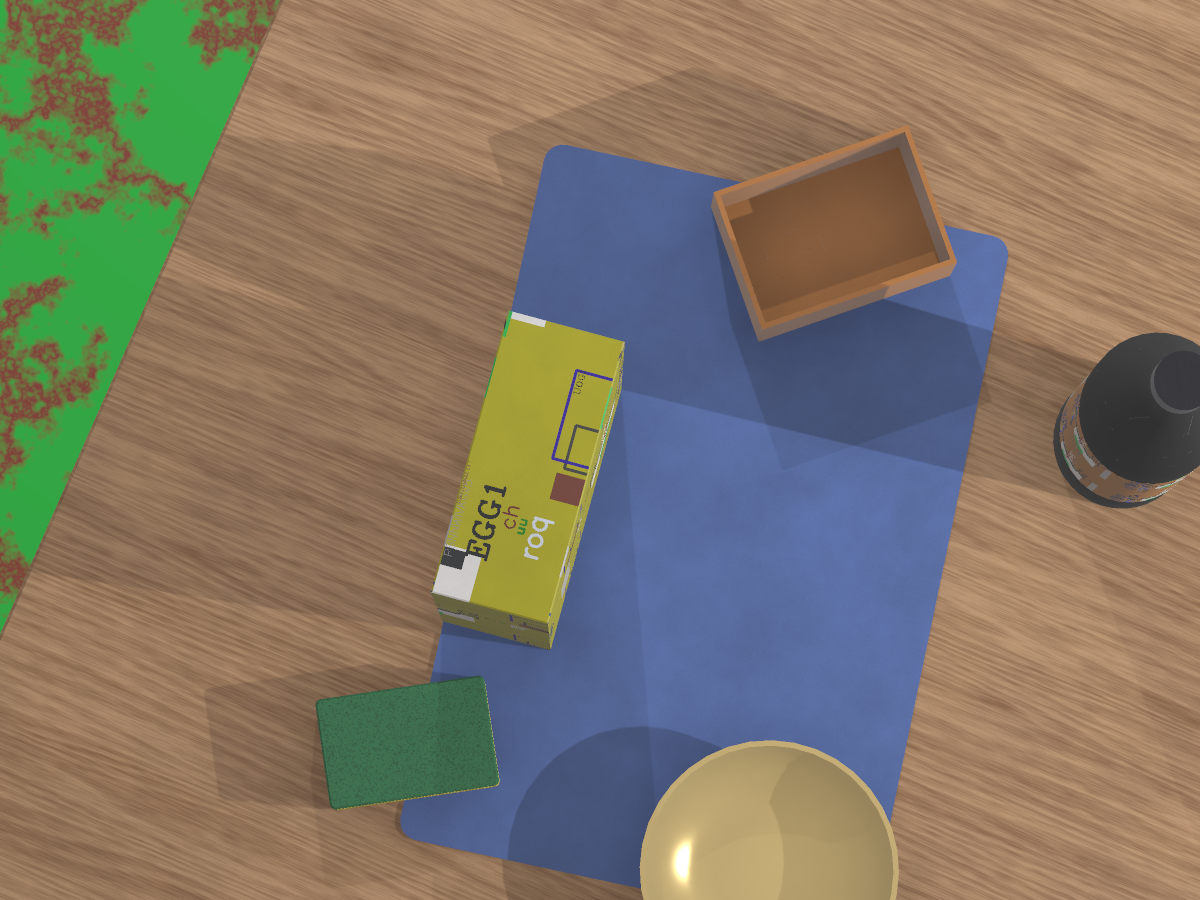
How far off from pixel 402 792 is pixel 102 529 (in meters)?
0.224

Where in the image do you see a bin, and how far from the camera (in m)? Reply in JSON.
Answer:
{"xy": [833, 233], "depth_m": 2.902}

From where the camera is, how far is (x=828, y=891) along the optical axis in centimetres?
286.5

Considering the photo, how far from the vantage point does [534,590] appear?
8.723 ft

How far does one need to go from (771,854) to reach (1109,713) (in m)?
0.203

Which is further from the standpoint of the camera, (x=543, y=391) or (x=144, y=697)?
(x=144, y=697)

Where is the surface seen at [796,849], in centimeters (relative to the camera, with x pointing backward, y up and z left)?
(-286.8, -22.0, -10.8)

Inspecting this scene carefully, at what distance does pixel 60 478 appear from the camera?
3.574 meters

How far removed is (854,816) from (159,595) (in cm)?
40.3

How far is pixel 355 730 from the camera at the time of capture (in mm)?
2852

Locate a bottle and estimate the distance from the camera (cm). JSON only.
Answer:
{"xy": [1133, 422], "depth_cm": 267.2}

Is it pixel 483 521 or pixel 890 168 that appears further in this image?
pixel 890 168

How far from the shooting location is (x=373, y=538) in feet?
9.478

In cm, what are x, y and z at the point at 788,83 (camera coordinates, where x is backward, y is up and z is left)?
(-291.5, 20.5, -10.6)

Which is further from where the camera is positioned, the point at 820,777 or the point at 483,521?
the point at 820,777

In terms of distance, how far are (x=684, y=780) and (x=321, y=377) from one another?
304mm

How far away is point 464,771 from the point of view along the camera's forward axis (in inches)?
112.19

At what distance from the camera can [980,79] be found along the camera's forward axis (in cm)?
291.6

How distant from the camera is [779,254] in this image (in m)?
2.901
